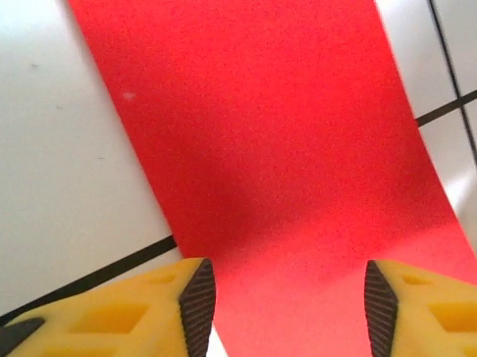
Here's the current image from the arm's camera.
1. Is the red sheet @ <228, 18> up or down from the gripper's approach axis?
Up
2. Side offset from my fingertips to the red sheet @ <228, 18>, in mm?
20 millimeters to the left
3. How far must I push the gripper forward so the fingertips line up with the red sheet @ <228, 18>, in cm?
Roughly 6.1 centimeters
